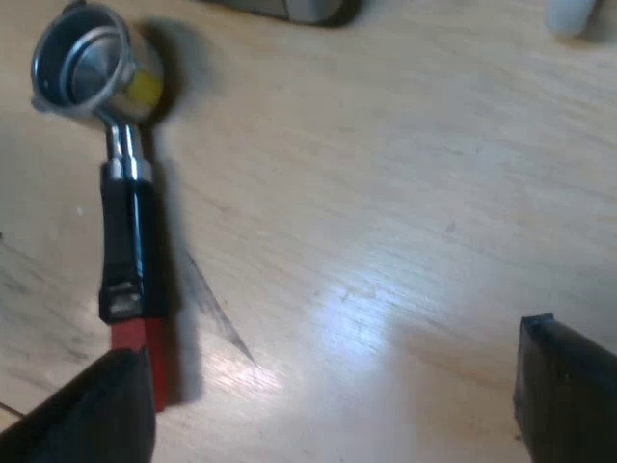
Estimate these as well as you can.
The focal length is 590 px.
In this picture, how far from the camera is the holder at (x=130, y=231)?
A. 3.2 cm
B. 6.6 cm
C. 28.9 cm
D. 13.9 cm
C
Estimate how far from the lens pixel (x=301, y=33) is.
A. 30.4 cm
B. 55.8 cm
A
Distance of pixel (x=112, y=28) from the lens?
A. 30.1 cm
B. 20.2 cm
A
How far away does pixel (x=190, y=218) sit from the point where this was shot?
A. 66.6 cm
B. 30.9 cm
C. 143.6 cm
B
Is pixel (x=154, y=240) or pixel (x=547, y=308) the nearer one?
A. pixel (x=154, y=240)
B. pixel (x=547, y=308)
B
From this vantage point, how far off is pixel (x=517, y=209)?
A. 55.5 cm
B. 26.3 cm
B
